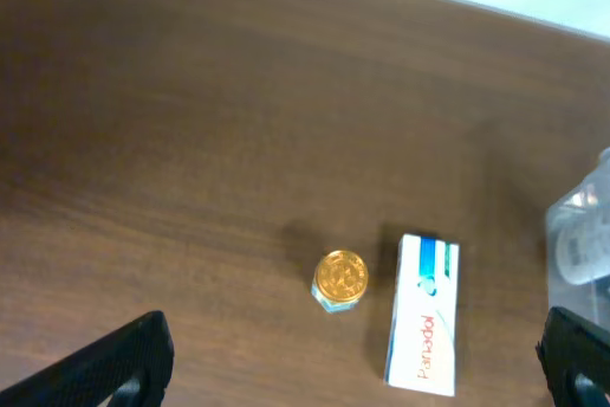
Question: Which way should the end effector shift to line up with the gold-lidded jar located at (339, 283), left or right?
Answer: left

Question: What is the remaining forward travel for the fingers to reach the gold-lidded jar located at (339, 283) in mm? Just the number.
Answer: 157

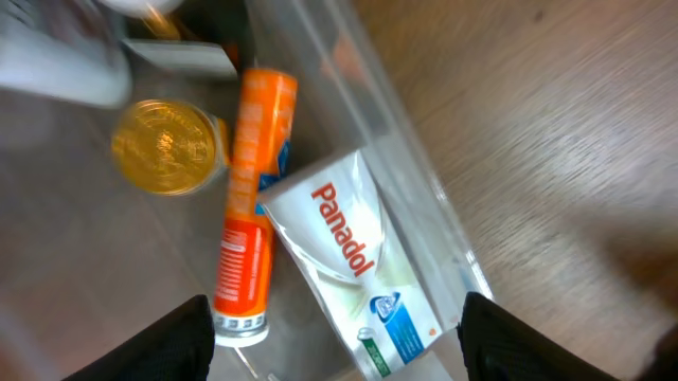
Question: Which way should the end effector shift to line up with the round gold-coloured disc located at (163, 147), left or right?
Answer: left

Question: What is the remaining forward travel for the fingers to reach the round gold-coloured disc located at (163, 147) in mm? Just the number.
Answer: 64

